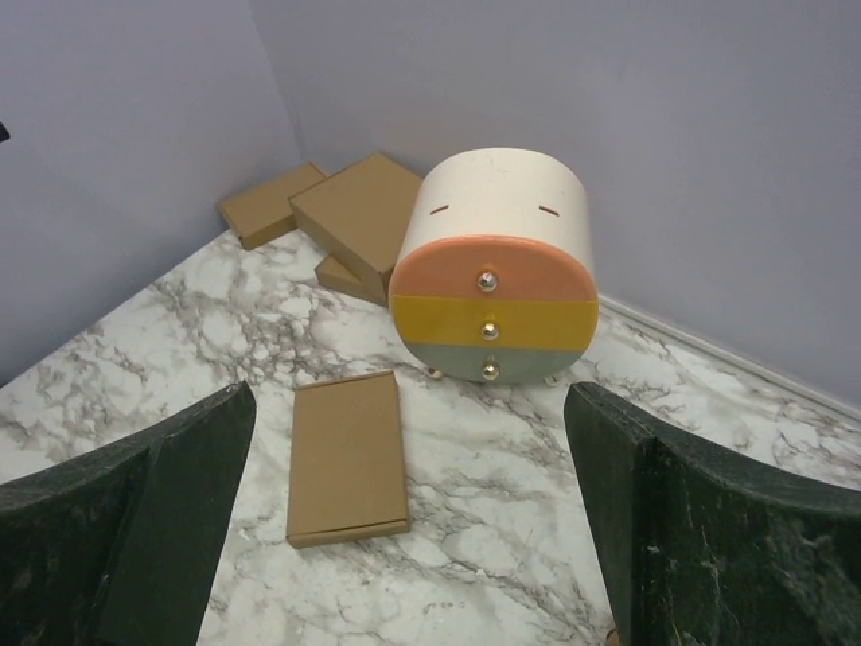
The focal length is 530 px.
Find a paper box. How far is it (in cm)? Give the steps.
Pixel: (357, 211)
Edges: (332, 255), (411, 172)
Span in pixels = sqrt((411 - 332)^2 + (255 - 172)^2) = 115 px
Real span: about 19.1 cm
Distance from the camera = focal length * real span / span in pixels = 530 * 19.1 / 115 = 88.0 cm
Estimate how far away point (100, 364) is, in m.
0.803
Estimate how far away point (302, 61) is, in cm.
89.8
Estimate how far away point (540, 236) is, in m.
0.514
